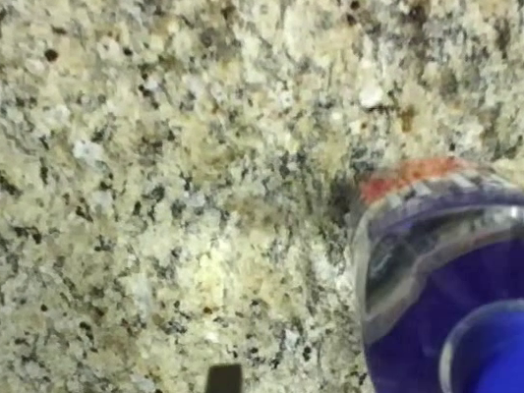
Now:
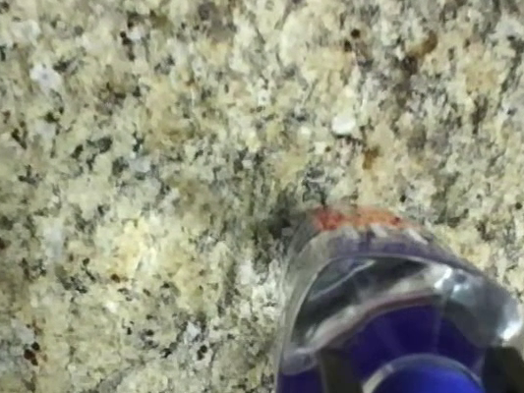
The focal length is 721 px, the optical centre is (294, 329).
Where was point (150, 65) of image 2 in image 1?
[175, 106]
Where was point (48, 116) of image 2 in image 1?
[101, 185]
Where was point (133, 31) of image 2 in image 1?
[149, 82]
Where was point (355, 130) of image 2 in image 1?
[384, 97]
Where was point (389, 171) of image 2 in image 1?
[430, 125]
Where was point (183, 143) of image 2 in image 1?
[227, 168]
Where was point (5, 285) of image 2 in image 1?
[115, 347]
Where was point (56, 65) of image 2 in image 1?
[93, 137]
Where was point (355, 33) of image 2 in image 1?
[354, 5]
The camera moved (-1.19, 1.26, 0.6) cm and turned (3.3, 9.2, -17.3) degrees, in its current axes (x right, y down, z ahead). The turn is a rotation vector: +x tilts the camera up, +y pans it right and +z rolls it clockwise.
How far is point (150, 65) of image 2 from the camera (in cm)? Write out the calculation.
In image 1: (175, 106)
Lens distortion: small
Corrected for the turn = (175, 106) rotated by (-3.3, -9.2, 17.3) degrees = (125, 101)
Shift in y = 101 - 65 = 36 px
Pixels from centre = 101 - 329 = -228 px
Depth = (focal length * move down - pixels from centre * move ahead) / shift = (721 * 1.26 - (-228) * 0.6) / 36 = (908.46 - (-136.8)) / 36 = 1045.26 / 36 = 29.0 cm
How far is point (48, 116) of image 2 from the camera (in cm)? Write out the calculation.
In image 1: (101, 185)
Lens distortion: small
Corrected for the turn = (101, 185) rotated by (-3.3, -9.2, 17.3) degrees = (24, 150)
Shift in y = 150 - 116 = 34 px
Pixels from centre = 150 - 329 = -179 px
Depth = (focal length * move down - pixels from centre * move ahead) / shift = (721 * 1.26 - (-179) * 0.6) / 34 = (908.46 - (-107.4)) / 34 = 1015.86 / 34 = 29.9 cm
